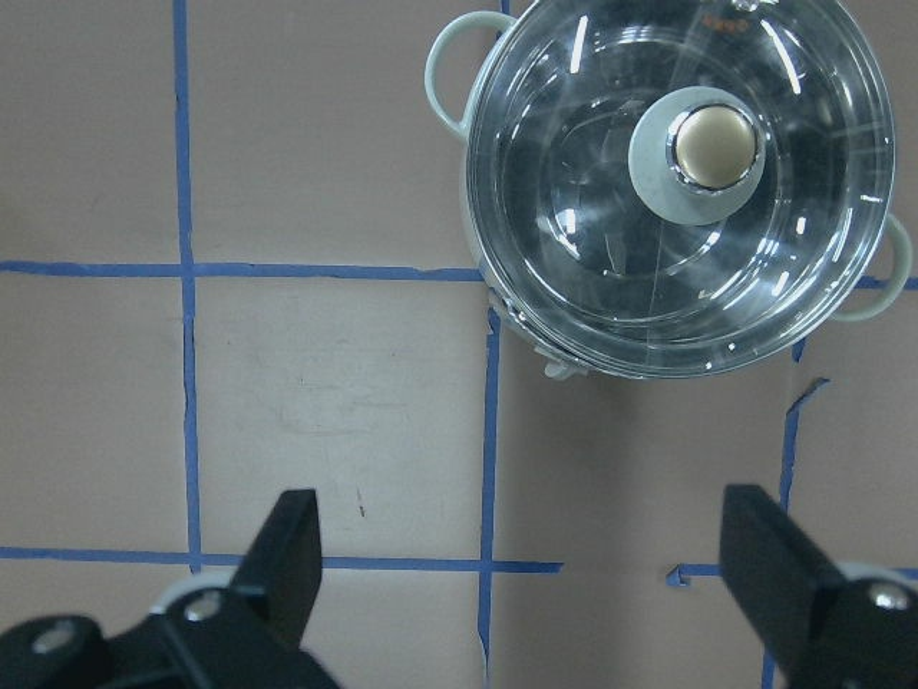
Euclidean distance to the lid from fingertips = 22.0 cm
